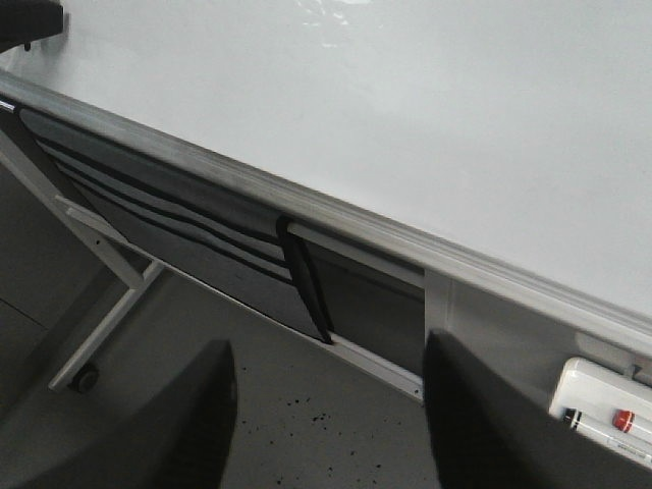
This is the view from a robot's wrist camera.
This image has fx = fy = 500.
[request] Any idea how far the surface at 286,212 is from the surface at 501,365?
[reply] Around 24.8 cm.
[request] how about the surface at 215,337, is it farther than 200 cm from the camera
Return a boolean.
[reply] False
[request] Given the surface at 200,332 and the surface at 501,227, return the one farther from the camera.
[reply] The surface at 200,332.
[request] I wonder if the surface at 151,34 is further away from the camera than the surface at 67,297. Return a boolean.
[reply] False
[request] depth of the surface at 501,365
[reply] Around 43.6 cm.
